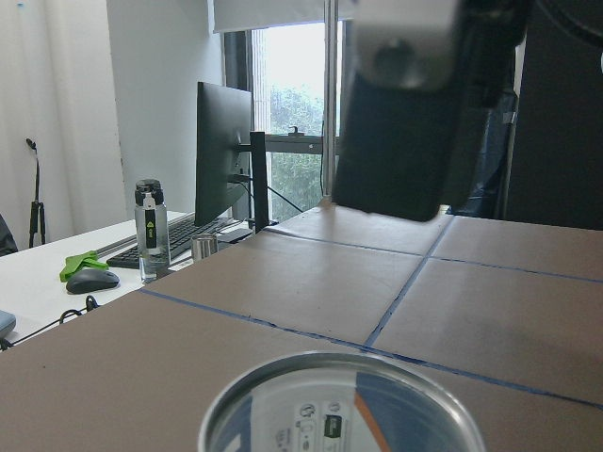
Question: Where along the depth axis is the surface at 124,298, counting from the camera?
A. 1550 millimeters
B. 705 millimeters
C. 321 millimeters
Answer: B

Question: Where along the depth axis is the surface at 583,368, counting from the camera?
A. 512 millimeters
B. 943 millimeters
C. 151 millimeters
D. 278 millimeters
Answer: A

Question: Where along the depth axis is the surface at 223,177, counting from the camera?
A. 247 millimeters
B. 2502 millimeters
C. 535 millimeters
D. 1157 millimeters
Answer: D

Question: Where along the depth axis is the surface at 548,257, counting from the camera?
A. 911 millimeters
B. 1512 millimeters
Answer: A

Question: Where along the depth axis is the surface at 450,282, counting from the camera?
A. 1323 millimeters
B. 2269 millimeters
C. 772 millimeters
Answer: C

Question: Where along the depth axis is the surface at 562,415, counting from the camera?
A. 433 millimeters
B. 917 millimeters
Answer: A

